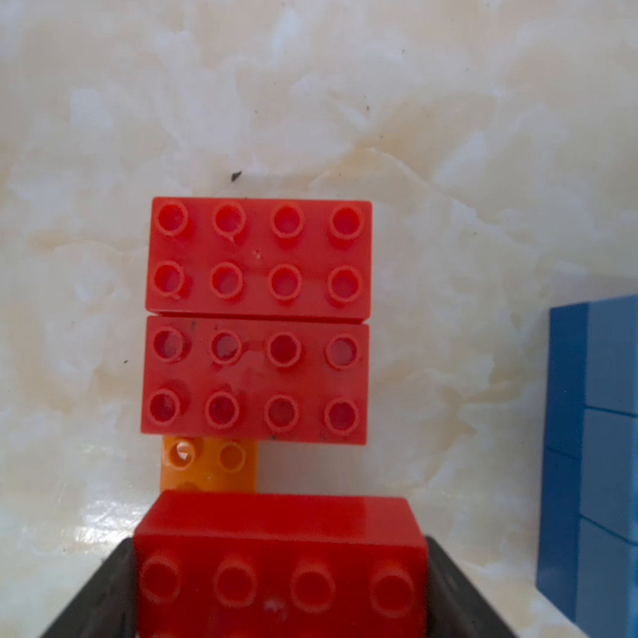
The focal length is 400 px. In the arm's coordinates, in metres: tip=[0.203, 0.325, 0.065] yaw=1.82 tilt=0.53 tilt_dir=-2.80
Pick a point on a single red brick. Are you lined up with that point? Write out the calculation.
Single red brick: at (278, 608)
Spot straight below the gripper: (280, 569)
Offset right in the image ≈ 0.001 m
Offset up in the image ≈ -0.001 m
Image right, in the arm's axes = (cos(yaw), sin(yaw)) = (cos(1.82), sin(1.82)) = (-0.247, 0.969)
Image up, in the arm's axes = (-sin(yaw), cos(yaw)) = (-0.969, -0.247)
Move = offset right × image right + offset up × image up = 0.001 × (-0.247, 0.969) + (-0.001) × (-0.969, -0.247) = (0.001, 0.001) m
New position = tip + move = (0.203, 0.325) + (0.001, 0.001) = (0.204, 0.326) m
Distance to move = √(0.001² + 0.001²) = 0.001 m
Lined up (within 0.02 m)? 0.001 < 0.02, so yes
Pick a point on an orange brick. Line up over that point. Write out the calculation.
Orange brick: at (207, 468)
Spot straight below the gripper: (280, 569)
Offset right in the image ≈ -0.025 m
Offset up in the image ≈ 0.016 m
Image right, in the arm's axes = (cos(yaw), sin(yaw)) = (cos(1.82), sin(1.82)) = (-0.247, 0.969)
Image up, in the arm's axes = (-sin(yaw), cos(yaw)) = (-0.969, -0.247)
Move = offset right × image right + offset up × image up = -0.025 × (-0.247, 0.969) + 0.016 × (-0.969, -0.247) = (-0.009, -0.028) m
New position = tip + move = (0.203, 0.325) + (-0.009, -0.028) = (0.194, 0.297) m
Distance to move = √((-0.009)² + (-0.028)²) = 0.029 m
Lined up already (within 0.02 m)? 0.029 ≥ 0.02, so no
